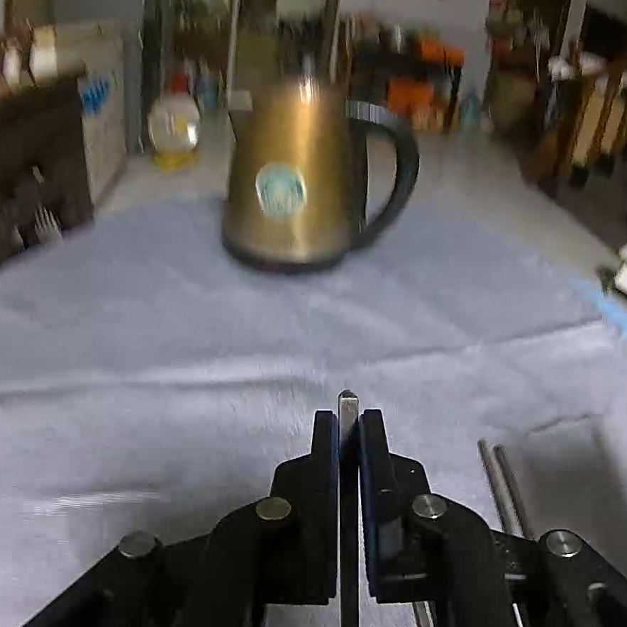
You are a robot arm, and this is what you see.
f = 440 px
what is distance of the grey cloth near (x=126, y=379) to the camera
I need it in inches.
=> 13 in
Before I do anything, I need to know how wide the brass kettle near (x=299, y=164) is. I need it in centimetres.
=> 20 cm
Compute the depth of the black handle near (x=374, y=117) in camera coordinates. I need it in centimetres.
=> 43 cm
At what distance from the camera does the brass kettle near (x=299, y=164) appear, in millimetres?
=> 414 mm
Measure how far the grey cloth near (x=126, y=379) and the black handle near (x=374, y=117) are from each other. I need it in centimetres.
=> 35 cm
